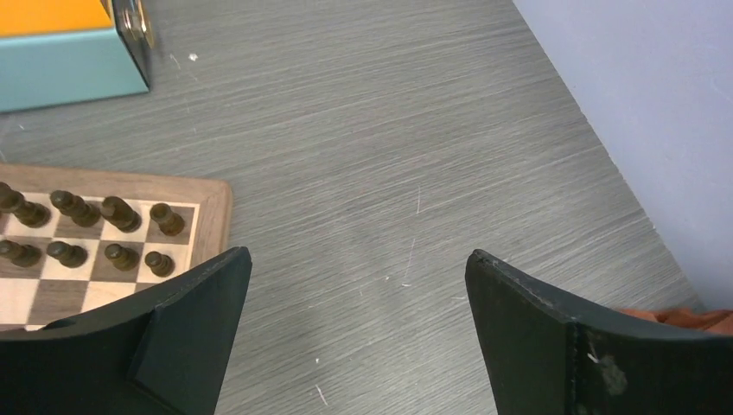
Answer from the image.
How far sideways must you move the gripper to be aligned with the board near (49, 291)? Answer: 20.9 centimeters left.
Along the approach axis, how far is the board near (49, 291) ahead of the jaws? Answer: 3.8 centimeters.
